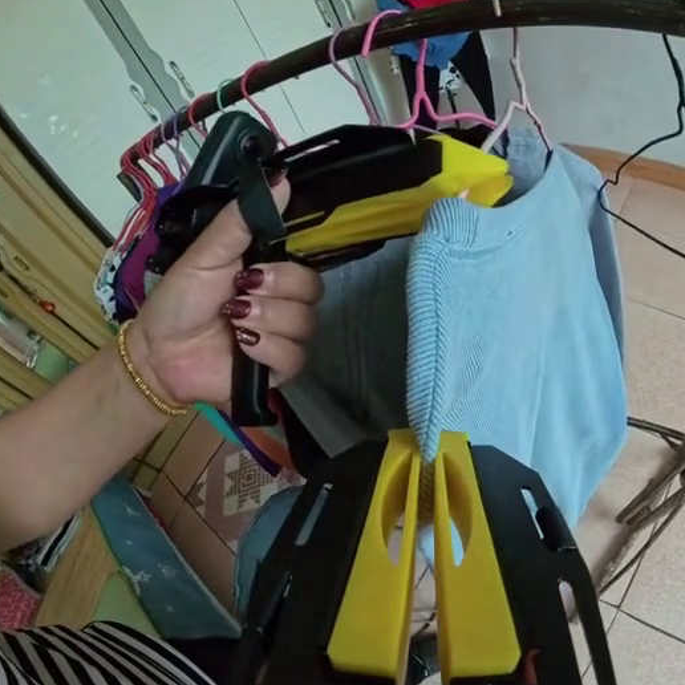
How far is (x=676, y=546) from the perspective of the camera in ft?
1.823

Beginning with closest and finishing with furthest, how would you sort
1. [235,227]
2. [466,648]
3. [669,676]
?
[466,648] → [235,227] → [669,676]

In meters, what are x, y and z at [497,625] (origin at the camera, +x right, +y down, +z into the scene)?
(0.026, 0.050, 0.049)

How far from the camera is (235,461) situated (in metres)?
1.377

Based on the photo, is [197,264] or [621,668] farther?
[621,668]

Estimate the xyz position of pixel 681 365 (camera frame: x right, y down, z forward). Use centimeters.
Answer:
(101.3, 0.3, 83.2)

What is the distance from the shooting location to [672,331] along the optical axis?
0.912m

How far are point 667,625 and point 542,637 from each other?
0.977 m

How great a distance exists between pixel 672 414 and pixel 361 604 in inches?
45.59

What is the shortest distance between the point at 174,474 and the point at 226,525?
41.9 centimetres

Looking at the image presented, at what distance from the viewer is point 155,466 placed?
5.003ft

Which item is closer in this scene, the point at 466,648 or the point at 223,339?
the point at 466,648

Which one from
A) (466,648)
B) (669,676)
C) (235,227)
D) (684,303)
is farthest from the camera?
(684,303)

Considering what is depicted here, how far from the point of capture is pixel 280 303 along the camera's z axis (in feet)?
0.648

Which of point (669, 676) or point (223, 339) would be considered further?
point (669, 676)

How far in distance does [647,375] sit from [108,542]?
5.350 ft

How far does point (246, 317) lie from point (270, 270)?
26mm

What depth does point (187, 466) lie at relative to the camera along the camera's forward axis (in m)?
1.478

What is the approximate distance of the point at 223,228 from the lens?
183 millimetres

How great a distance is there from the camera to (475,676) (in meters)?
0.042

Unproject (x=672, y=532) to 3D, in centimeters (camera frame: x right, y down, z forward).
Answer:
(80.0, 42.3, 58.1)

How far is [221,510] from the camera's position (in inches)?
49.95
